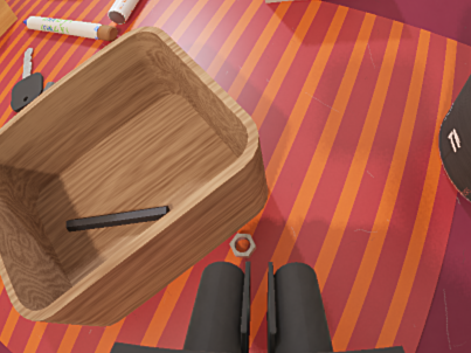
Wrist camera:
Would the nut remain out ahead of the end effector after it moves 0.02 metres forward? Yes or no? Yes.
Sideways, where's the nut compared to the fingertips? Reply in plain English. With respect to the gripper tips, the lateral displacement of the nut is 0.009 metres left.
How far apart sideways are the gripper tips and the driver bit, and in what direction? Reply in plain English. The off-center distance of the driver bit from the gripper centerline is 0.065 metres left.
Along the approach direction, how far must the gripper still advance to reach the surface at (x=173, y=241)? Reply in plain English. The gripper's remaining advance to be level with the surface at (x=173, y=241) is 0.013 metres.
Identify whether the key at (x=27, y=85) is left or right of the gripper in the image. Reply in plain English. Relative to the end effector, the key at (x=27, y=85) falls on the left.
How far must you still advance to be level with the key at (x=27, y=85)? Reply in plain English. The key at (x=27, y=85) lies ahead of the gripper tips, along the gripper axis, by 0.119 metres.
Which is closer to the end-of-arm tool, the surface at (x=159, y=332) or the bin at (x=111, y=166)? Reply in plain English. Checking the surface at (x=159, y=332) against the bin, the one nearer my gripper is the surface at (x=159, y=332).
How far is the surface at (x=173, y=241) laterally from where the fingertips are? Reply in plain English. I need to move sideways to line up with the surface at (x=173, y=241), and the move is 0.029 metres left.
